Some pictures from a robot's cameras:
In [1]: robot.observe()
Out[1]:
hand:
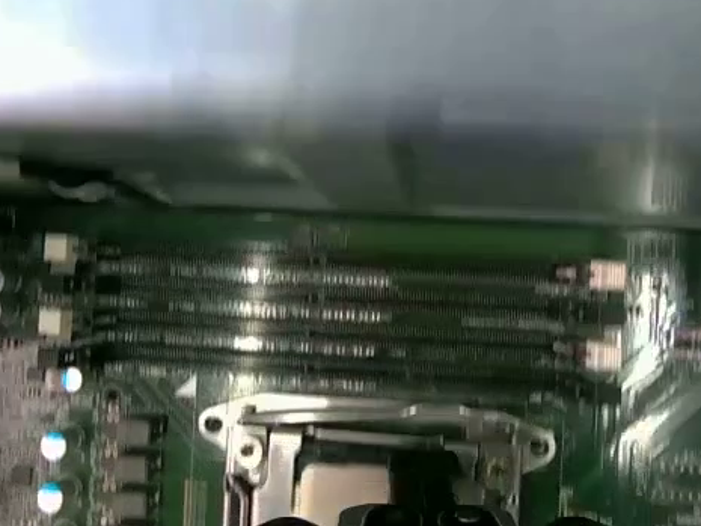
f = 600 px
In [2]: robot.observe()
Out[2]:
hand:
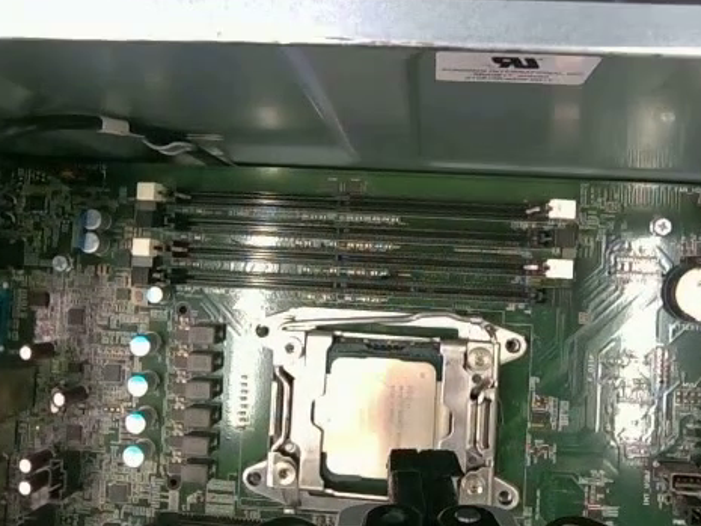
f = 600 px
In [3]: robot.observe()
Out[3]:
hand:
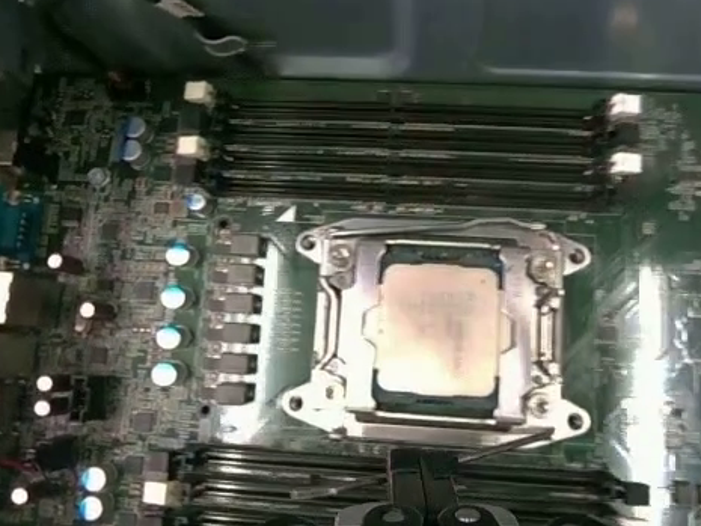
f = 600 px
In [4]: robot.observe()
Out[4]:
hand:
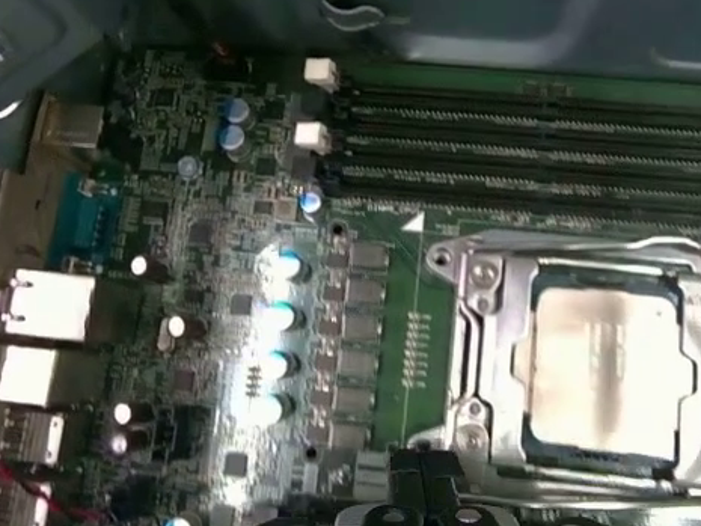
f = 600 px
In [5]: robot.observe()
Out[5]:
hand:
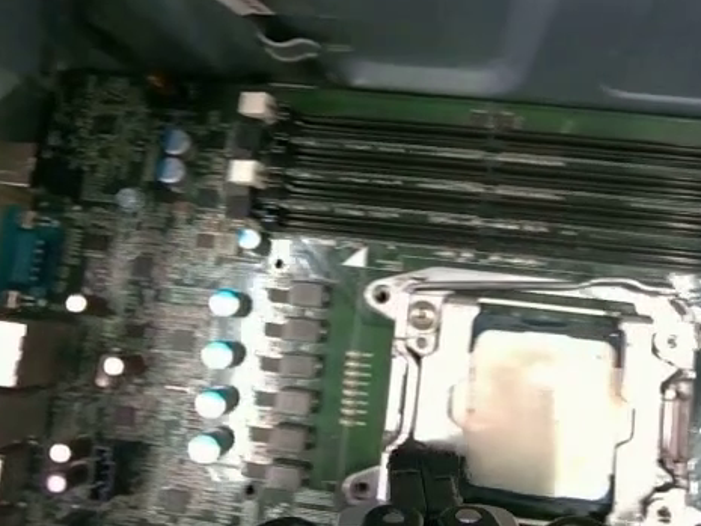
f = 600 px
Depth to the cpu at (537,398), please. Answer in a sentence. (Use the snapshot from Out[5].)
The z-distance from the camera to the cpu at (537,398) is 164 mm.

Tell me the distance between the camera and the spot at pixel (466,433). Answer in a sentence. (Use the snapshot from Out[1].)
The distance between the lens and the spot at pixel (466,433) is 170 mm.

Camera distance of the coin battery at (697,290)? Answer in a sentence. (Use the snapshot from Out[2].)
The distance from the camera to the coin battery at (697,290) is 209 mm.

